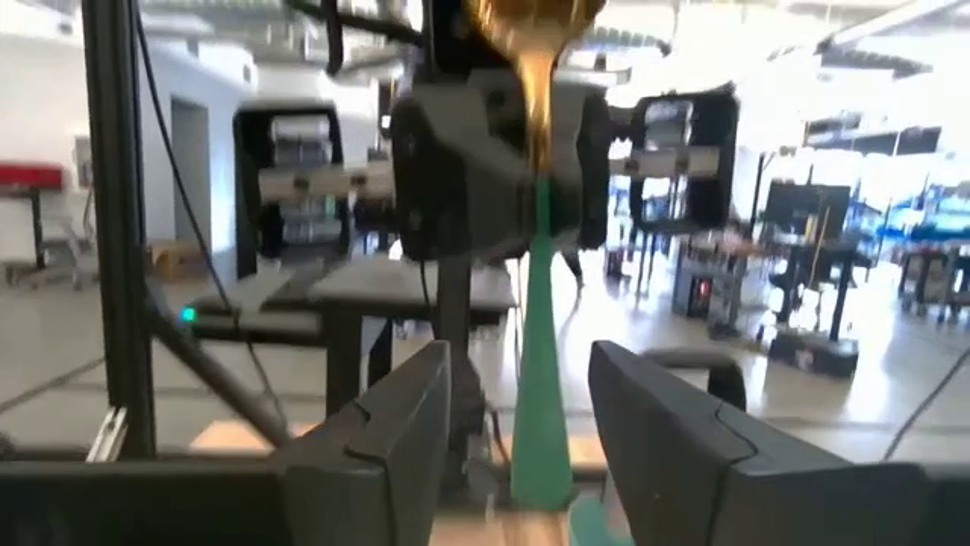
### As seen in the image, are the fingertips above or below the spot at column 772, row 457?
above

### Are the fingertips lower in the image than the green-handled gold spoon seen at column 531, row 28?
yes

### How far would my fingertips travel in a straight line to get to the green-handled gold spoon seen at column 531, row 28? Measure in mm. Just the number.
123

